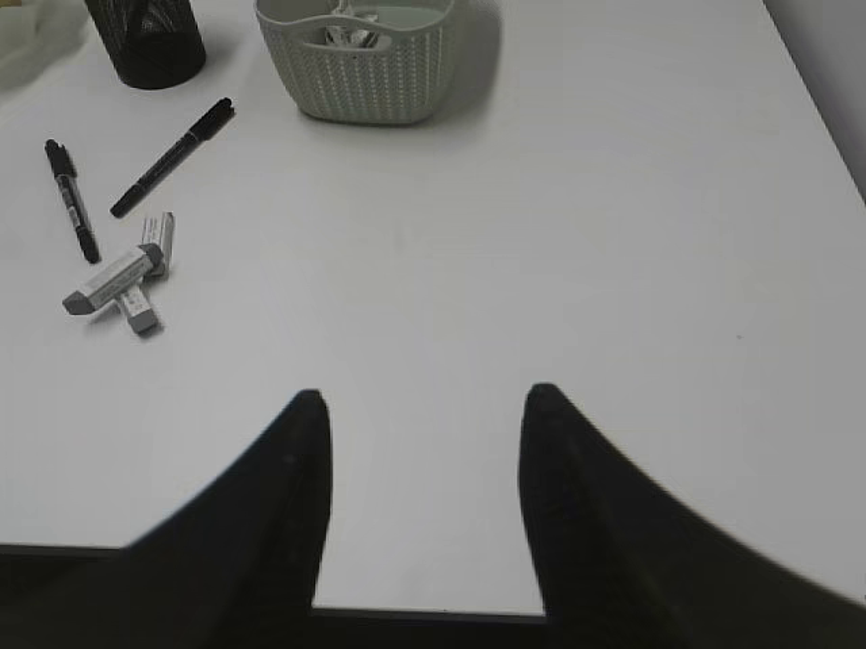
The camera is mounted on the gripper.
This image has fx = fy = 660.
What's the straight-line gap from fingertip to the basket near [395, 81]? No need to be exact.
about 0.41 m
What's the straight-line gap from fingertip to the eraser near [133, 303]? No need to be exact.
about 0.35 m
